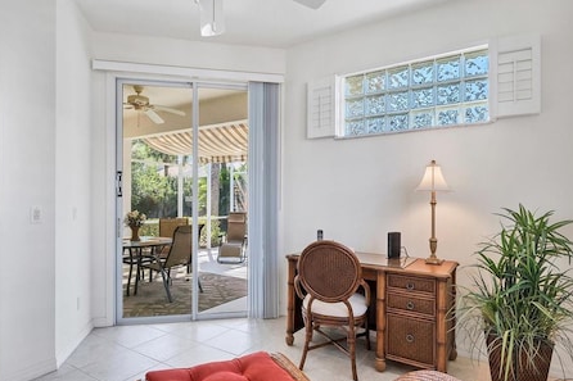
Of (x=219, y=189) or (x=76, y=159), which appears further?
(x=219, y=189)

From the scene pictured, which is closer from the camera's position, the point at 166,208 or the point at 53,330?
the point at 53,330

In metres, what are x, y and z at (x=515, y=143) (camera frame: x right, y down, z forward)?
(1.66, -0.34, 2.73)

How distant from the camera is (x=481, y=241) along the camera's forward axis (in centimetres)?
283

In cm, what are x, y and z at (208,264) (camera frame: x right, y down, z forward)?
(-85, 82, 392)

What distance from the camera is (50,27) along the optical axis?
253 cm

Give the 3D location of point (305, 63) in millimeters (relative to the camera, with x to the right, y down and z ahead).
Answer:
(183, -1295, 3773)

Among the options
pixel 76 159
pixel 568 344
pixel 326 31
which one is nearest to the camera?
pixel 568 344

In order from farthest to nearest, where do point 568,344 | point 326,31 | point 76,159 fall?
point 326,31
point 76,159
point 568,344

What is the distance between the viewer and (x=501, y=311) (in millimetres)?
1983

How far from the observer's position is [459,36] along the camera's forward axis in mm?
2975

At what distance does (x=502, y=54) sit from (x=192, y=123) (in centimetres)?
276

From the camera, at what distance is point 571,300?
7.69 ft

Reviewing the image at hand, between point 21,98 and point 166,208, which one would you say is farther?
point 166,208

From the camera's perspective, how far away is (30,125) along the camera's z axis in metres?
2.39

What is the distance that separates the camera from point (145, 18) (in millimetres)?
3205

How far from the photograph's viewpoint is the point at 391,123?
10.8 ft

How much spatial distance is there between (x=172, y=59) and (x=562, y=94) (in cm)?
324

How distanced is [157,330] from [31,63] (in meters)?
2.39

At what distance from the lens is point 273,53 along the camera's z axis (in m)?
3.87

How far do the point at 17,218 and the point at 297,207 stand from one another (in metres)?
2.37

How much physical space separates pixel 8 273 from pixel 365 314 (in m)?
2.45

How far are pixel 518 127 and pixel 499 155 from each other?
229 mm
